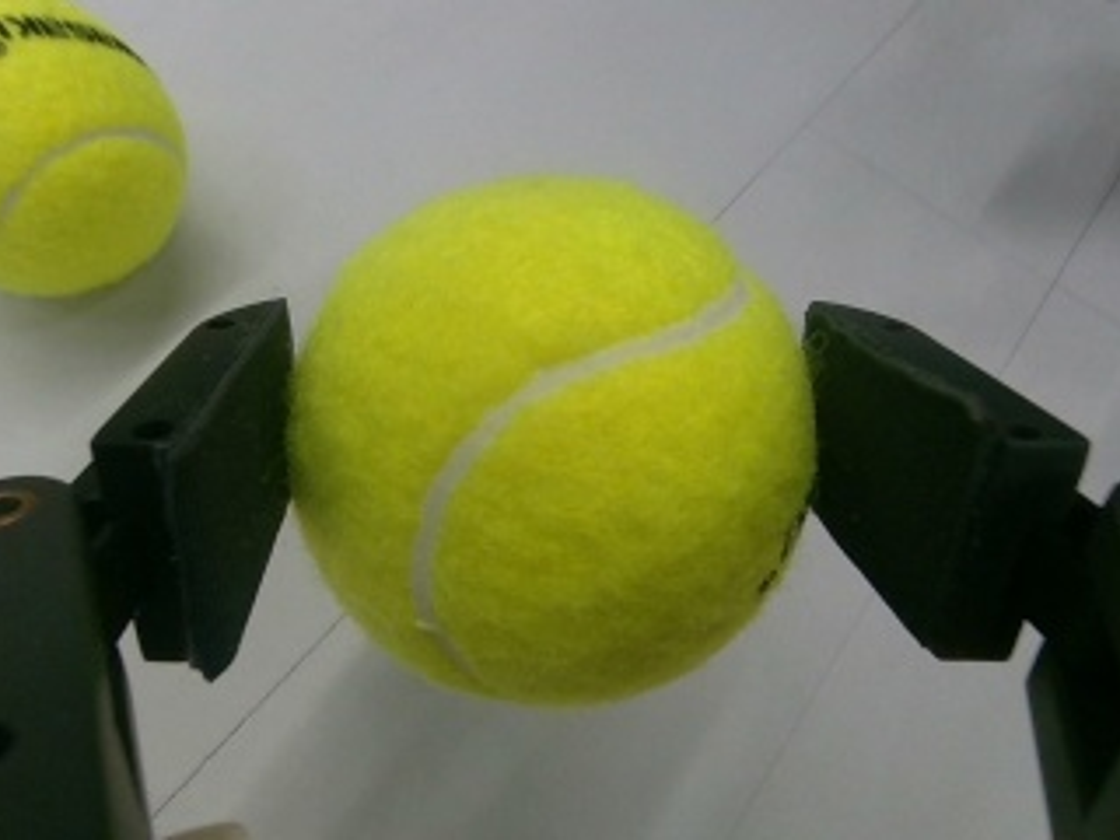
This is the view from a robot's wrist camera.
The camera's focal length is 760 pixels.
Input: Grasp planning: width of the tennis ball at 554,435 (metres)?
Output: 0.065 metres
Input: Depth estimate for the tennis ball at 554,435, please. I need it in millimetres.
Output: 78 millimetres
